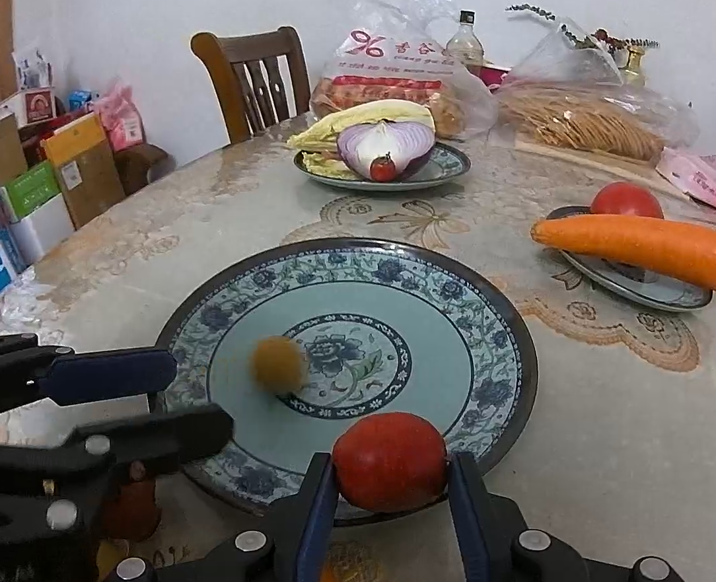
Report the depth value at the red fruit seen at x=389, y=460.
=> roughly 10.0 cm
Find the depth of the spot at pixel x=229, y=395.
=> roughly 17.0 cm
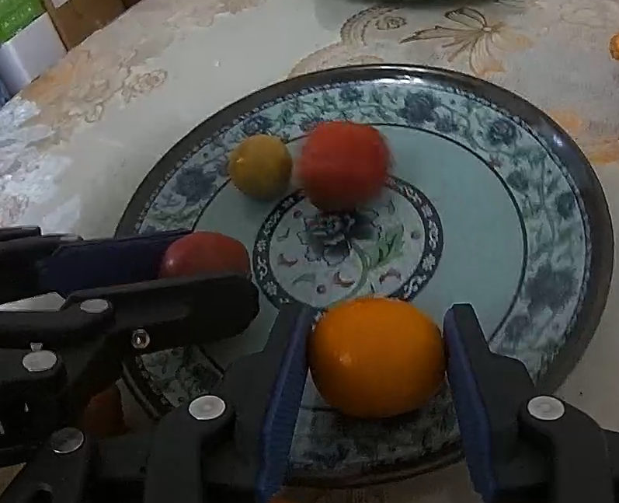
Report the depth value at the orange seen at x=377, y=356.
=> roughly 11.1 cm
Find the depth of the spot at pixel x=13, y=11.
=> roughly 120.0 cm
